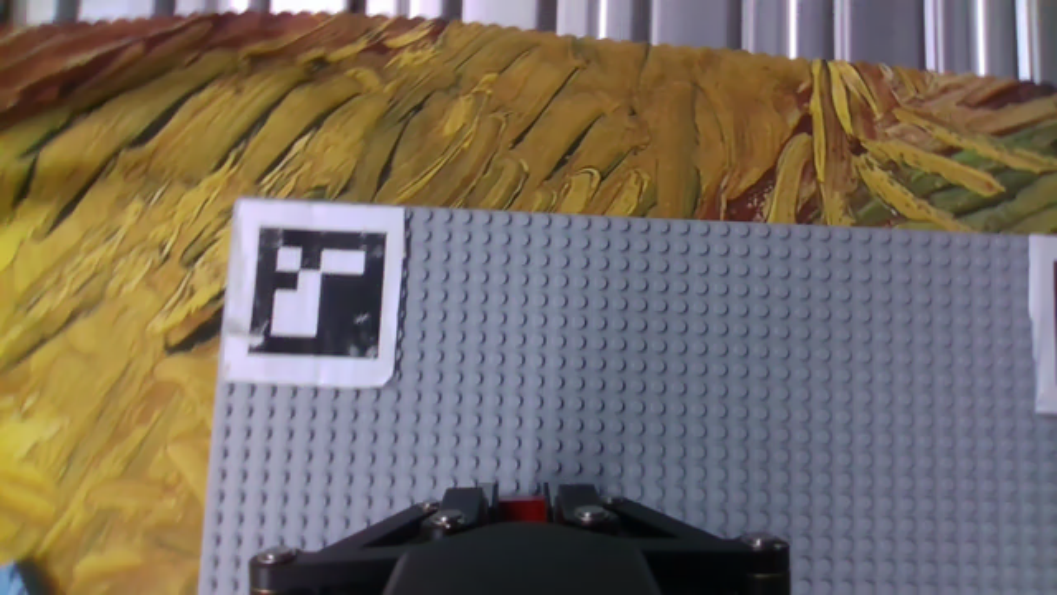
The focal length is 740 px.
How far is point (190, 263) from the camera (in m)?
0.295
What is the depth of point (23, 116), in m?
0.281
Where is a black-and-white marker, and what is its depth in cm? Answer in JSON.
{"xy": [317, 250], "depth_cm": 29.5}
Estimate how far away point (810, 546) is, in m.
0.285
